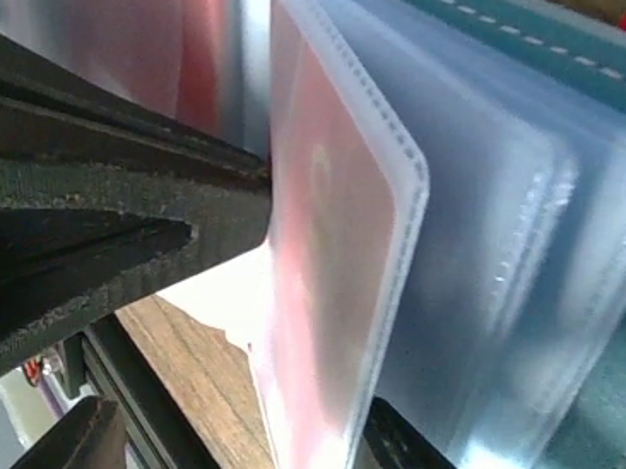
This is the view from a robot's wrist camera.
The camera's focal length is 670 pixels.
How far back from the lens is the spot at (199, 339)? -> Close to 19.8 cm.
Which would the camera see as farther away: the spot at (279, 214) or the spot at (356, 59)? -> It would be the spot at (279, 214).
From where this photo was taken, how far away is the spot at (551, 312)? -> Somewhere near 8.1 cm.
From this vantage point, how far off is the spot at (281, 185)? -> The depth is 11.1 cm.
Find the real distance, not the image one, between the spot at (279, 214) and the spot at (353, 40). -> 3.9 cm
